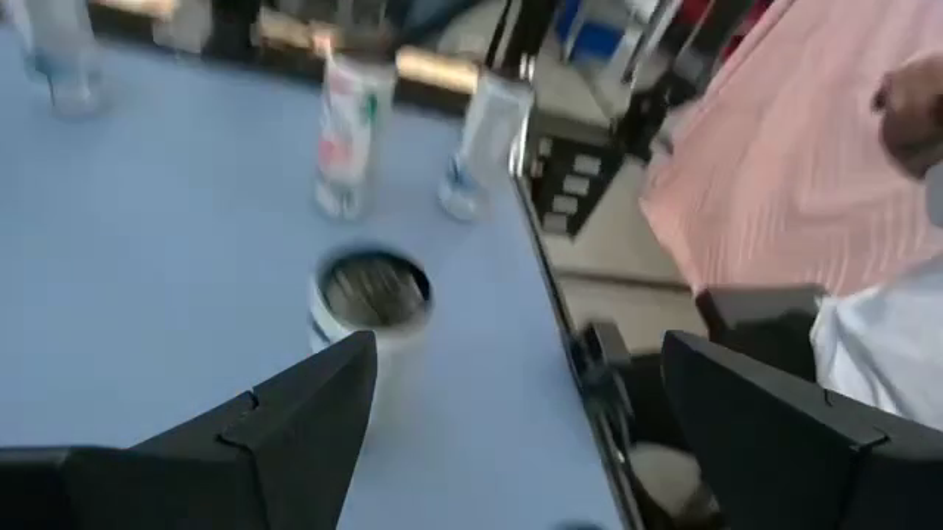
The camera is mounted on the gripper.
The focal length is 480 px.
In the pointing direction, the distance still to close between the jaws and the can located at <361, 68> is 12.6 inches.
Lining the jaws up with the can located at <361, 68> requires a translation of 4.1 inches left and 3.0 inches up.
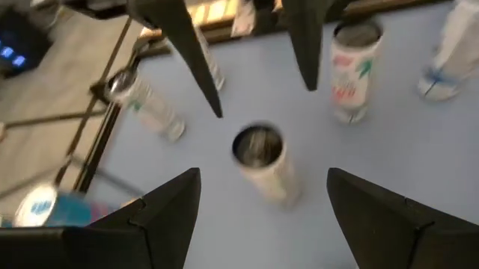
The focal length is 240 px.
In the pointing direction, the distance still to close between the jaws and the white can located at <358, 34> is 8.2 inches.
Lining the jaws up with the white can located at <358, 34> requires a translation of 4.9 inches right and 2.8 inches up.
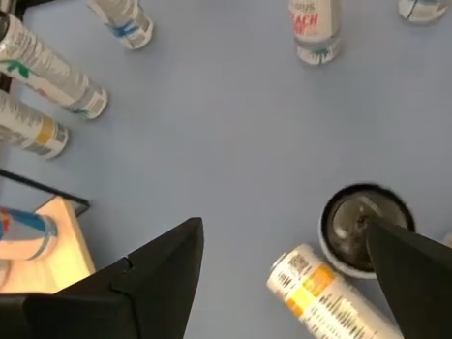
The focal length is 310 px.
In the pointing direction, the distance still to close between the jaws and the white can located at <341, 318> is 4.4 inches.
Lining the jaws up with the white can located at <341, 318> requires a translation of 2.4 inches right and 5.8 inches down.
